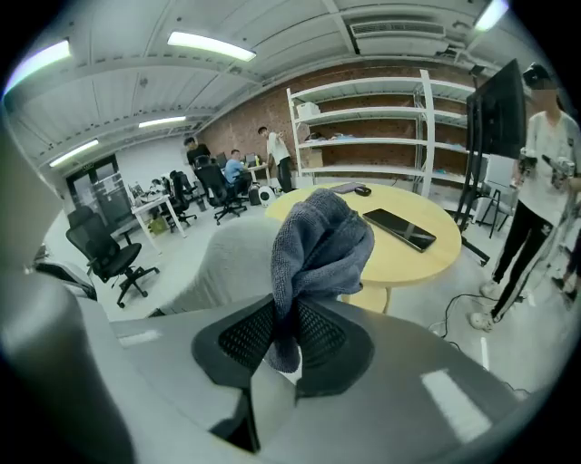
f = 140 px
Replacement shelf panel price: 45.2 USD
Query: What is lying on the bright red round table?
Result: The table is pale yellow, not red; a dark, flat rectangular object lies on it.
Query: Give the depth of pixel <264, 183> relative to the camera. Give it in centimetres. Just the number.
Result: 364
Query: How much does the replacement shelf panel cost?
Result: The replacement shelf panel costs 45.2 USD.
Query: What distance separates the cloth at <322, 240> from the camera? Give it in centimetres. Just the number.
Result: 10
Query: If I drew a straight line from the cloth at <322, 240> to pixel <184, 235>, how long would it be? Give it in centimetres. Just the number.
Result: 265
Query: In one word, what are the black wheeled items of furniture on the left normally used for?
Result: Sitting
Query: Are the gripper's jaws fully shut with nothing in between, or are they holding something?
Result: The gripper is closed around an object it is holding.
